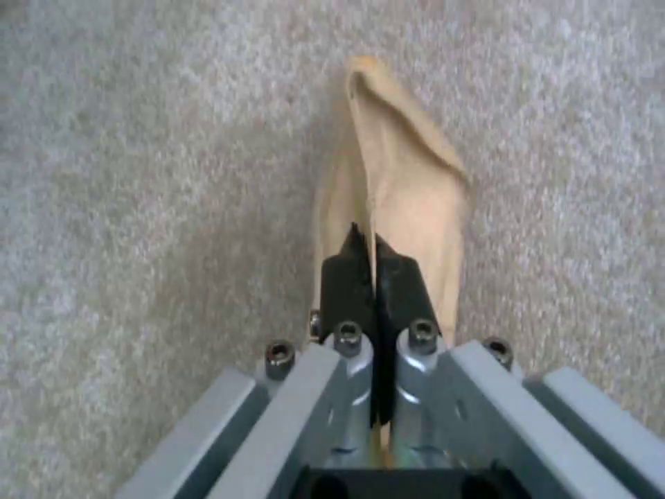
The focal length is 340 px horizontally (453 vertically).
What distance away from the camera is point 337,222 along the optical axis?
158 millimetres

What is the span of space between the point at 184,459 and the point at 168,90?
0.21m

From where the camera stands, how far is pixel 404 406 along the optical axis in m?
0.09

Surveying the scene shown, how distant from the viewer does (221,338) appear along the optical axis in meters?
0.17

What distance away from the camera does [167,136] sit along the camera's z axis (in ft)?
0.69

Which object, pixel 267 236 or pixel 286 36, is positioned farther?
pixel 286 36

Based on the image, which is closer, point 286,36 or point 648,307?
point 648,307

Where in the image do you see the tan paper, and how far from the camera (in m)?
[409,187], 0.175 m

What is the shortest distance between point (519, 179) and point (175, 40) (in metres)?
0.23

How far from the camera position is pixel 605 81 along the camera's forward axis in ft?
0.70

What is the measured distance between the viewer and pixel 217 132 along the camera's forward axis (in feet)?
0.69

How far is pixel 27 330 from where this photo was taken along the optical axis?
0.18 m

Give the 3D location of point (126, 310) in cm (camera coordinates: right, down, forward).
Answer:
(-11.1, 2.4, 18.0)

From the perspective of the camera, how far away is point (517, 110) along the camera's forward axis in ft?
0.69

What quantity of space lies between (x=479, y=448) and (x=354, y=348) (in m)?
0.03

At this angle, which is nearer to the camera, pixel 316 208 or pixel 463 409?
pixel 463 409

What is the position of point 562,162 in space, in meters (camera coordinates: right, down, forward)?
(0.137, -0.040, 0.199)

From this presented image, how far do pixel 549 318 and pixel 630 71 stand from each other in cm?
14.4
